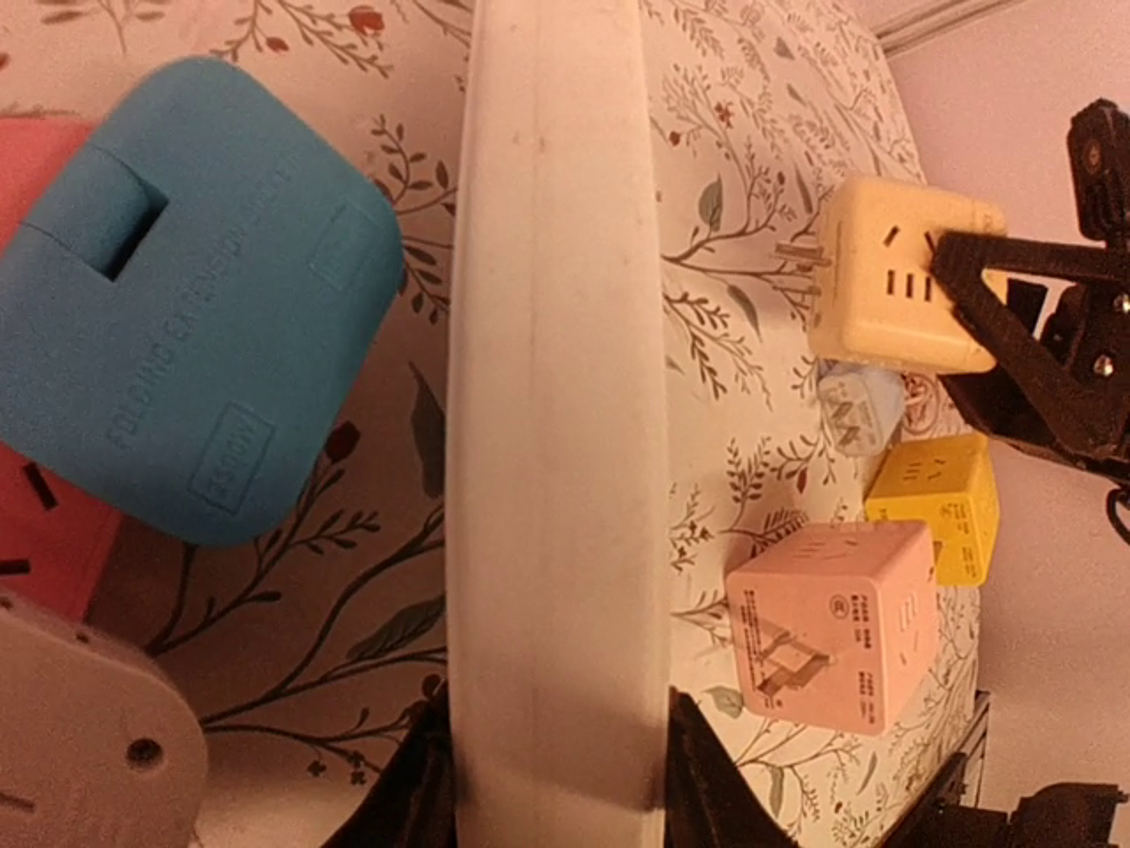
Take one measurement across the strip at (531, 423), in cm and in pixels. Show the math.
Real span ~ 2.8 cm
Endpoints: (447, 425), (666, 422)
Apparent span = sqrt((666 - 447)**2 + (425 - 422)**2) = 219 px
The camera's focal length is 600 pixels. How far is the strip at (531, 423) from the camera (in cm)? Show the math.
Depth = focal length * real span / apparent span = 600 * 2.8 / 219 = 7.7 cm
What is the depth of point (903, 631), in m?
0.17
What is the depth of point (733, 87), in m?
0.26
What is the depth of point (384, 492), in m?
0.13
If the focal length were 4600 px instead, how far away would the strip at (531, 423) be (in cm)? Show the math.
Depth = focal length * real span / apparent span = 4600 * 2.8 / 219 = 58.8 cm
